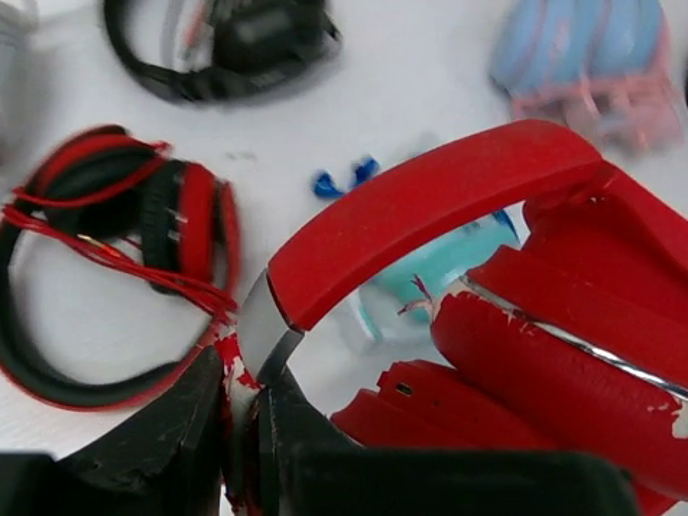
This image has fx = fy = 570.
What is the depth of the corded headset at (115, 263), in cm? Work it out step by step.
True size ≈ 17.1 cm
Endpoints: (34, 397), (179, 161)
Apparent size = √((179 - 34)² + (397 - 161)²) = 277 px
Distance from the camera = focal length × true size / apparent size = 570 × 17.1 / 277 = 35.2 cm
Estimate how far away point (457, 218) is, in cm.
10.7
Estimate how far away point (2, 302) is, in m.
0.368
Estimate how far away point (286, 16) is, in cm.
40.2
